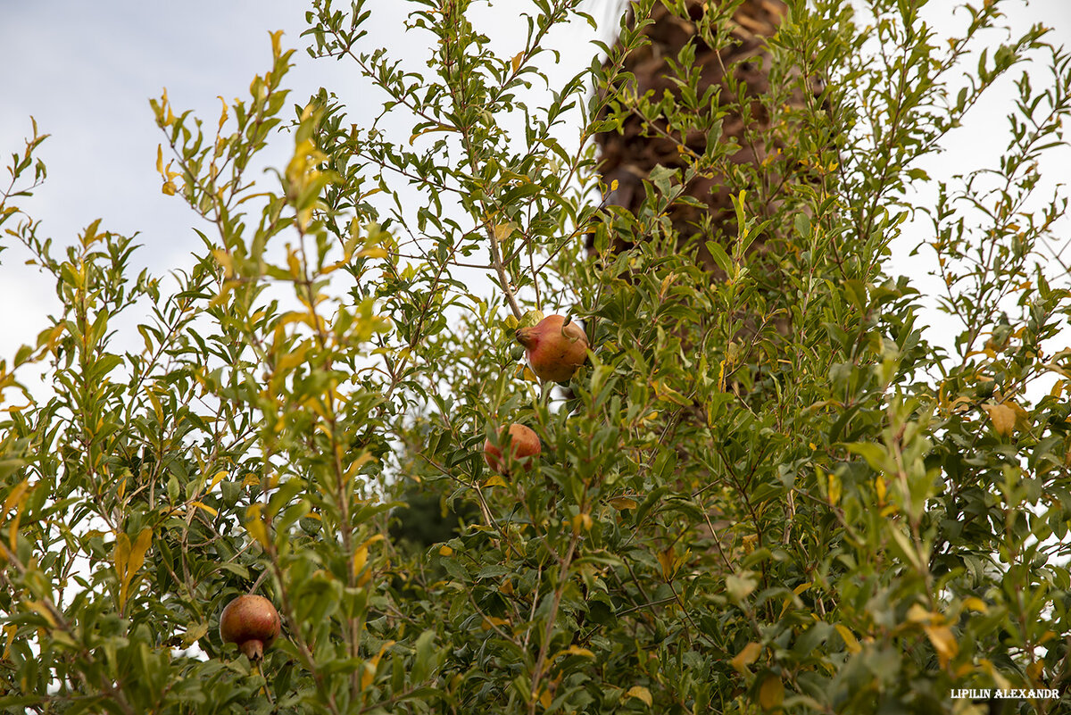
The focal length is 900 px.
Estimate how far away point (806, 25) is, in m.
1.402
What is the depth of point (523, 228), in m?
1.242
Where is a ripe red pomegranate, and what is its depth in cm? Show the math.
Position in the image: (553, 348)
Endpoints: (520, 328), (582, 364)
Size in pixels = sqrt((582 - 520)^2 + (364 - 328)^2) = 72 px
Physical size: about 9.0 cm
Distance = focal length * physical size / size in pixels = 900 * 9.0 / 72 = 112.5 cm
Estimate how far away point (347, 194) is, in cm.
122.9
